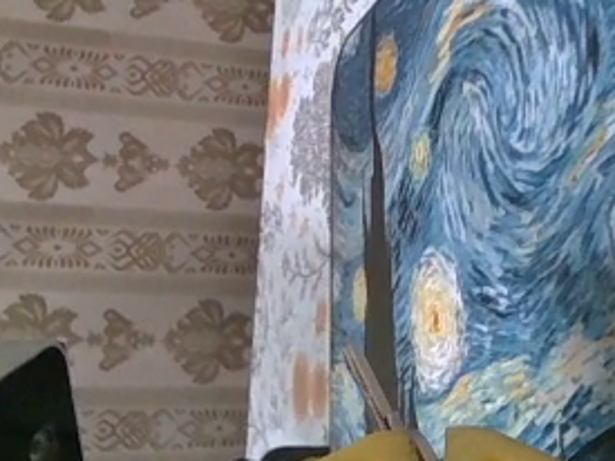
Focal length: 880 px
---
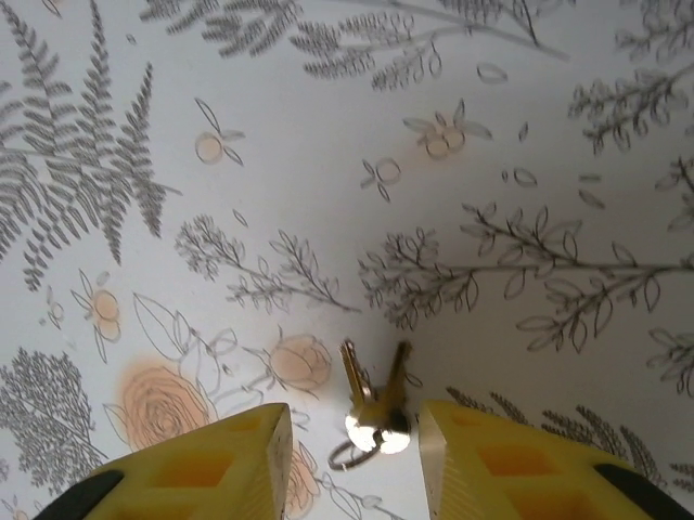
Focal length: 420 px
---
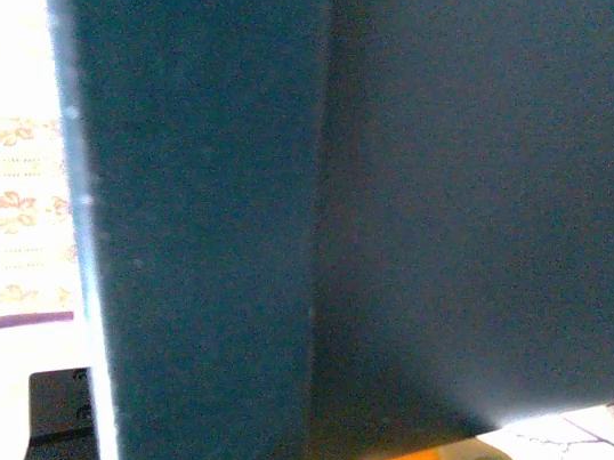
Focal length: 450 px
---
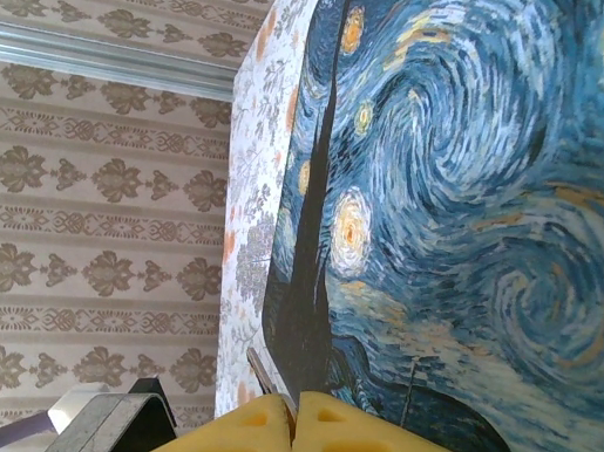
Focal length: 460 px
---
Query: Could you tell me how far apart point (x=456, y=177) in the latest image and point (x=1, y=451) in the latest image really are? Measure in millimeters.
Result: 734
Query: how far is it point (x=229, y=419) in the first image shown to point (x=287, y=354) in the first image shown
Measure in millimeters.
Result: 212
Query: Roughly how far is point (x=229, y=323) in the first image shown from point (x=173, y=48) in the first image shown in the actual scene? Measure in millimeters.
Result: 232
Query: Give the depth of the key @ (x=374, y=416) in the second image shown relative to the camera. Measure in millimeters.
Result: 112
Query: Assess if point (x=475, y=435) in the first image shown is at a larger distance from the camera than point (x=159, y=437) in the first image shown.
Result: no
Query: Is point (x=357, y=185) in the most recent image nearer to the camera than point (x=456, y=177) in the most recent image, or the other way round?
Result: point (x=456, y=177) in the most recent image
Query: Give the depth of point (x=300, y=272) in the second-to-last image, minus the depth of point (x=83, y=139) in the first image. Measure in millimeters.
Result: -671
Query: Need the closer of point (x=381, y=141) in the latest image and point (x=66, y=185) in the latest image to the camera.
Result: point (x=381, y=141) in the latest image
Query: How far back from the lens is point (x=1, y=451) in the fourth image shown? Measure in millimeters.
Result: 585
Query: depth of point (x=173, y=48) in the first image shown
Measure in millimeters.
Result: 731
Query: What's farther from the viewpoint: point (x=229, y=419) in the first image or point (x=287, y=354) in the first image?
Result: point (x=229, y=419) in the first image
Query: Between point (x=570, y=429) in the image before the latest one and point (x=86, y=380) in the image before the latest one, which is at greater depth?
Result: point (x=86, y=380) in the image before the latest one
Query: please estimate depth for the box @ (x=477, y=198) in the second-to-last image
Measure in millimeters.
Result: 49
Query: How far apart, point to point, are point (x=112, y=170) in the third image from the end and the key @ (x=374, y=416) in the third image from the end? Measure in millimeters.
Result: 108
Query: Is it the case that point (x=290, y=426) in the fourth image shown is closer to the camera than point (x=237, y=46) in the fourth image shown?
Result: yes
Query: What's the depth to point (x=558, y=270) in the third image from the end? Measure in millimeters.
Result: 92
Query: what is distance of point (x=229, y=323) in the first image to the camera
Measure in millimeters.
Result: 746
